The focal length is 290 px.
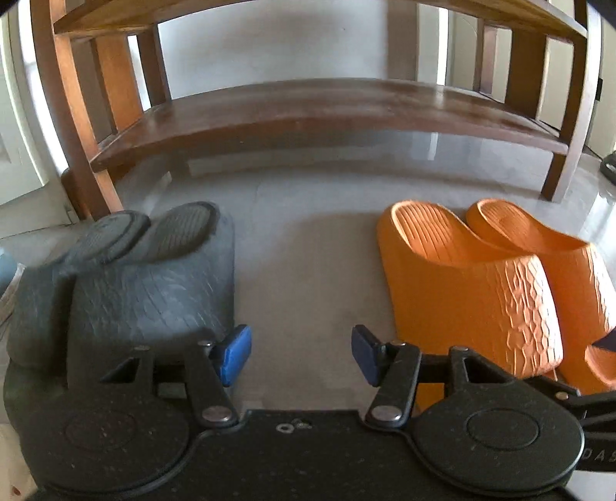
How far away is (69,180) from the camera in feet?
0.94

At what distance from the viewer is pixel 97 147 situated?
0.26 m

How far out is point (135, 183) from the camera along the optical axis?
1.305 feet

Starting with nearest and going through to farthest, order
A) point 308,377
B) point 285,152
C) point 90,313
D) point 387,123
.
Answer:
1. point 90,313
2. point 308,377
3. point 387,123
4. point 285,152

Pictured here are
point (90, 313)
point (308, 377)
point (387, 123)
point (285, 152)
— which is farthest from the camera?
point (285, 152)

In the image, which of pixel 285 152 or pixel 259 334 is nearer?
pixel 259 334

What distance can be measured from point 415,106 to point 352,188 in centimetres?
13.0

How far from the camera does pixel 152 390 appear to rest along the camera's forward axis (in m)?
0.07

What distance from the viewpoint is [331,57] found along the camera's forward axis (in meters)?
0.47

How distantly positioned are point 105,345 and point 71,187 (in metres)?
0.33

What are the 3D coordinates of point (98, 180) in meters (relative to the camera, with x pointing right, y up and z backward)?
(-0.243, 0.100, -0.258)

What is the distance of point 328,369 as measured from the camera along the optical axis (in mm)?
179

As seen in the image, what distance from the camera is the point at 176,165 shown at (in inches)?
16.67

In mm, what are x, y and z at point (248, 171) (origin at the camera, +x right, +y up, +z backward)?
(-80, 133, -378)

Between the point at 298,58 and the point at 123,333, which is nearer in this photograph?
the point at 123,333

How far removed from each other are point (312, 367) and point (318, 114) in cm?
22.7

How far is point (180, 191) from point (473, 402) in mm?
393

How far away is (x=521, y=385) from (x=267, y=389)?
0.485 ft

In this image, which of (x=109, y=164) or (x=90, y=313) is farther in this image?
(x=109, y=164)

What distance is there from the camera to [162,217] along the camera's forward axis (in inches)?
10.46

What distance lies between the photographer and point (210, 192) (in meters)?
0.35

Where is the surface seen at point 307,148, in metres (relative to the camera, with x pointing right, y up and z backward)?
(0.004, 0.183, -0.418)

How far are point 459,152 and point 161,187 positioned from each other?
48.6 centimetres
